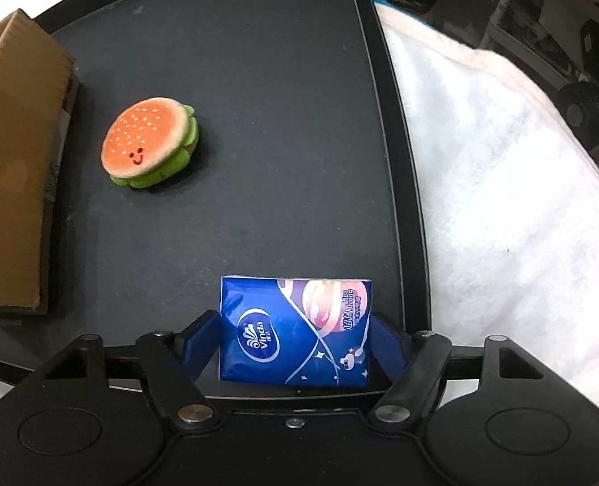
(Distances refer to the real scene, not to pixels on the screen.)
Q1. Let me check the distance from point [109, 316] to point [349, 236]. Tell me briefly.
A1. About 146 millimeters apart.

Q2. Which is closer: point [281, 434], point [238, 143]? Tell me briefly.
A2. Point [281, 434] is nearer the lens.

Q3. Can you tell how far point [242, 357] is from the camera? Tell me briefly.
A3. Around 131 millimeters.

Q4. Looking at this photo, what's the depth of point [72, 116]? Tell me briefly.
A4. 207 millimeters or so.

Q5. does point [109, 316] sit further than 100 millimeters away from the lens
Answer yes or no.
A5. yes

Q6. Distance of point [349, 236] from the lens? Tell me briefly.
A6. 169 millimeters or so.

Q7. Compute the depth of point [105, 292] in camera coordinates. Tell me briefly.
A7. The depth is 176 millimeters.

